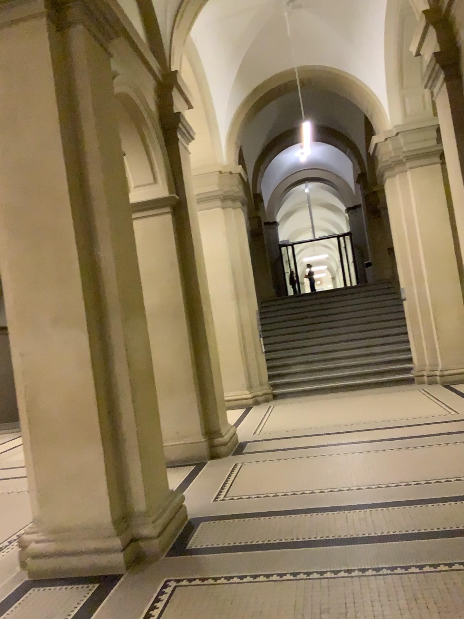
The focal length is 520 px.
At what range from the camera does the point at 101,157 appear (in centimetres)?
396

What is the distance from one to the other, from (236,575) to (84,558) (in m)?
1.09

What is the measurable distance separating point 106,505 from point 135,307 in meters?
1.43

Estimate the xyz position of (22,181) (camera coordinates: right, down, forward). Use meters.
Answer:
(-1.52, -0.88, 3.76)

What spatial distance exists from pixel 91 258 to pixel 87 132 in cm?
95

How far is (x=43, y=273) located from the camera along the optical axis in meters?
3.69

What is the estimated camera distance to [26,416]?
3.72 m

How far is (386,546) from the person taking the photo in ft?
10.5

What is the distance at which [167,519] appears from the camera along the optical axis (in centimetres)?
380

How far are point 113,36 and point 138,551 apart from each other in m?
4.09

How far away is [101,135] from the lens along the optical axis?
399 centimetres

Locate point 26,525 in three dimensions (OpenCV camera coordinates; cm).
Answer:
(-153, 166, 385)

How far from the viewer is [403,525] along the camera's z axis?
3.48 meters

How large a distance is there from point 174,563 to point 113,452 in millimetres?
861

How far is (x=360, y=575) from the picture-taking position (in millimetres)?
2914

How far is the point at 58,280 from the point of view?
12.0 feet

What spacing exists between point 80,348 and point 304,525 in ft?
6.71

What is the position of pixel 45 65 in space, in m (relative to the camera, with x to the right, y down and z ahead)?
(-1.34, -1.72, 3.73)
